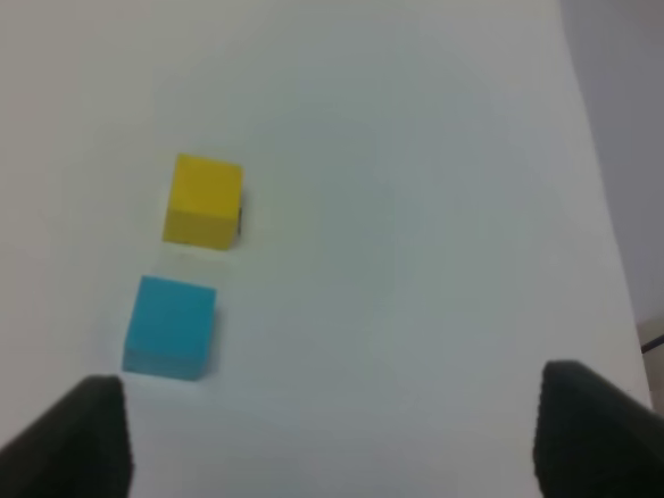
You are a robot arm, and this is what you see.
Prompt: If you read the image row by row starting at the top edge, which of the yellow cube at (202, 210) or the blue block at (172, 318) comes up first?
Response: The yellow cube.

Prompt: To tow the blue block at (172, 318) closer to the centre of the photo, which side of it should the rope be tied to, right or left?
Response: Right.

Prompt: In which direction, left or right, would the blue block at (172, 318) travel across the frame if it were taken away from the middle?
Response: Left.

